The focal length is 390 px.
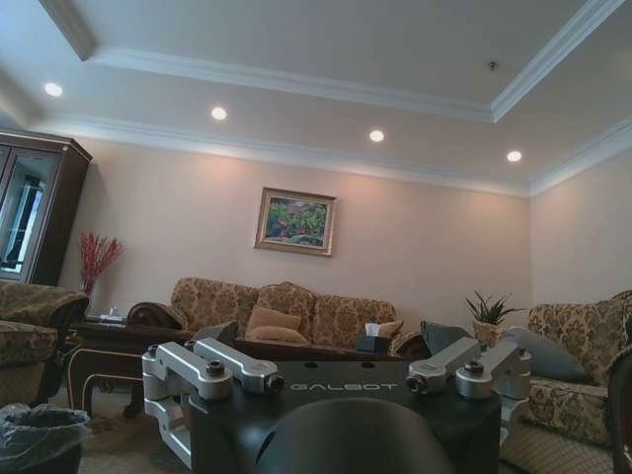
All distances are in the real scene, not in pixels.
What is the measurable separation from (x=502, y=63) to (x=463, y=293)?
2.203 metres

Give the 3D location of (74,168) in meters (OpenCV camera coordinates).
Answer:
(-2.257, -0.676, 3.640)

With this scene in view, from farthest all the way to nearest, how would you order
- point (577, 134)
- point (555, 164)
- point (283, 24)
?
point (555, 164) → point (577, 134) → point (283, 24)

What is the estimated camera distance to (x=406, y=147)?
3.961 meters

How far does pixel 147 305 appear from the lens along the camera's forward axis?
2.749 m

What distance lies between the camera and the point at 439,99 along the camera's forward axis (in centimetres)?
333.3

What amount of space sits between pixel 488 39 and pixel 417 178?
1.785m

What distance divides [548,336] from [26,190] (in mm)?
4368

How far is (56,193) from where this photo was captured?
3.418 m

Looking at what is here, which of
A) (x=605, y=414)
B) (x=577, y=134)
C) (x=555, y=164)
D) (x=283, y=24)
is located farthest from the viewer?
(x=555, y=164)

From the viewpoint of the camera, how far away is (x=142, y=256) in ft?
12.330

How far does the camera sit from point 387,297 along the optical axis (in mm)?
3911

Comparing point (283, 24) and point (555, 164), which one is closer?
point (283, 24)

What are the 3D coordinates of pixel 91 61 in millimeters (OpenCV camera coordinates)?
(-1790, -1443, 3101)

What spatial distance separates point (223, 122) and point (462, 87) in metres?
2.225

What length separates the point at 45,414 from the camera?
3.744 feet

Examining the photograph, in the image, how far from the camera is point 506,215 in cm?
428.1

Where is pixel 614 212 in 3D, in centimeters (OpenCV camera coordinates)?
(253.5, -22.4, 321.1)

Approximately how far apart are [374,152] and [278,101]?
1.239m

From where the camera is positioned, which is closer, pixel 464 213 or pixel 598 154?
pixel 598 154

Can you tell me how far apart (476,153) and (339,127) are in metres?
1.444

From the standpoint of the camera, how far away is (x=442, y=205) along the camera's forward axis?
4.226 meters
